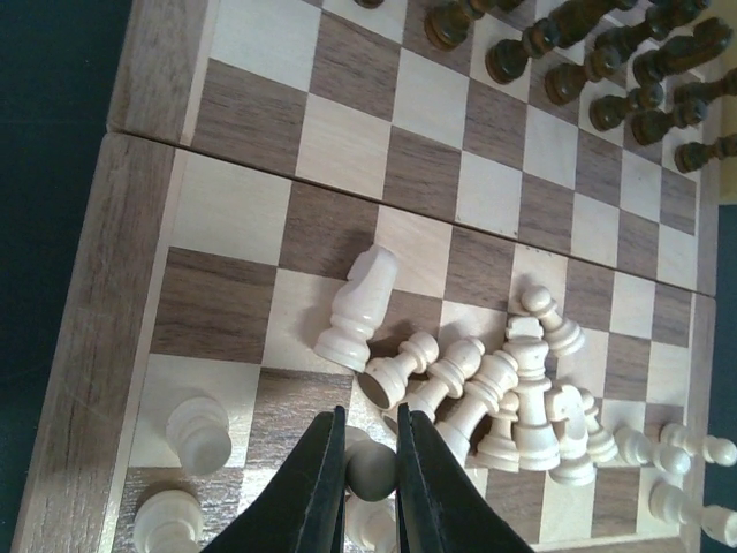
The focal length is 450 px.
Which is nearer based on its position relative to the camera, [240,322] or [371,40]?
[240,322]

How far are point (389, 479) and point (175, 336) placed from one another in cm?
7.3

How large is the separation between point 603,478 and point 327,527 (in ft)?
0.592

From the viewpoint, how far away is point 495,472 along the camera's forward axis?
17.1 cm

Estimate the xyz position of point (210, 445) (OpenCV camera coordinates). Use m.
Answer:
(-0.036, 0.038, 0.102)

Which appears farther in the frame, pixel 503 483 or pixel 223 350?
pixel 503 483

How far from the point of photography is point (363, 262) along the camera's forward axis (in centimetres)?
14.1

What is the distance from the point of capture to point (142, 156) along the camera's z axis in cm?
12.1

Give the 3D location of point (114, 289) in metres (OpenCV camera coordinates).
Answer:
(-0.067, 0.003, 0.117)

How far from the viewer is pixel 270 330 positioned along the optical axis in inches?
5.32

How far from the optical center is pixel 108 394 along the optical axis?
116 mm

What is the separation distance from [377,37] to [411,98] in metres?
0.024

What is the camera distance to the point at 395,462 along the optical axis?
84 millimetres

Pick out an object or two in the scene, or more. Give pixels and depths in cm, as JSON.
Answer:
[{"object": "cream pawn", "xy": [370, 470], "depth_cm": 8.3}]

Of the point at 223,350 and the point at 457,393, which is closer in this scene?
the point at 223,350

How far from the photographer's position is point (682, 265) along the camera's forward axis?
0.228 metres

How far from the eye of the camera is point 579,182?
0.197m

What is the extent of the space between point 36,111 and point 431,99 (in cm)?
12.6
